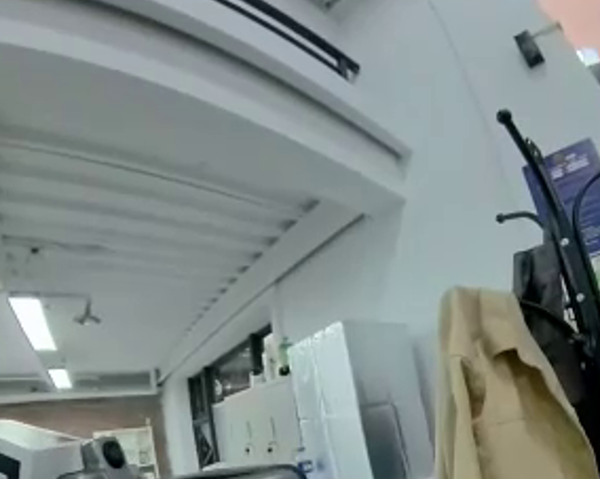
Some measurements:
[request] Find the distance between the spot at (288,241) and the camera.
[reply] 2.34 m
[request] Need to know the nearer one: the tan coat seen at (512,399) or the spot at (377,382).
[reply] the tan coat seen at (512,399)
